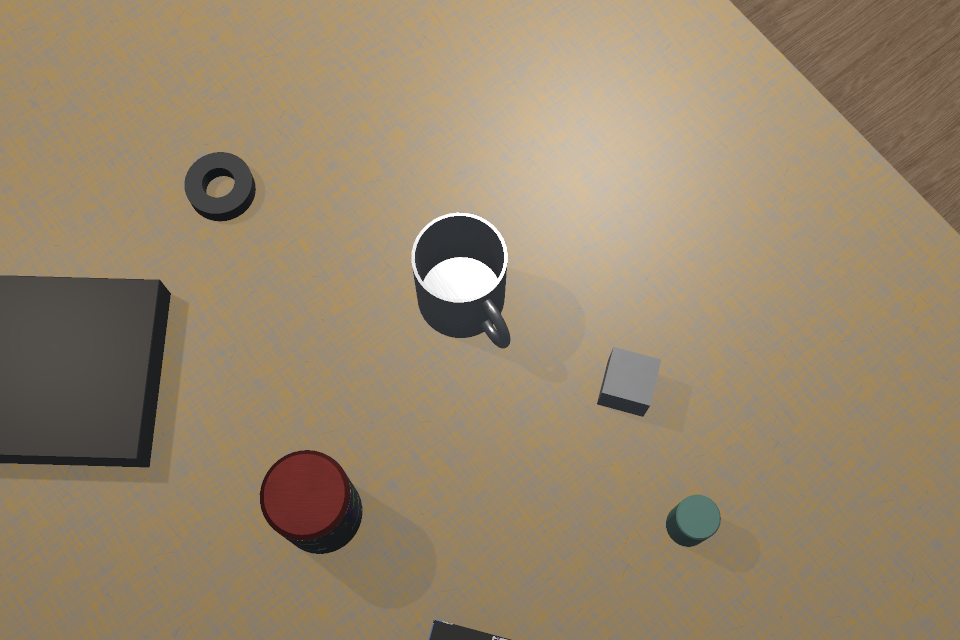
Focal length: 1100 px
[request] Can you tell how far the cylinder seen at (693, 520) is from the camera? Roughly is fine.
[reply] 37 inches
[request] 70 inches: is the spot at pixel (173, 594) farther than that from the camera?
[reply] no
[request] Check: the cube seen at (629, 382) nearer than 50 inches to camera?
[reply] yes
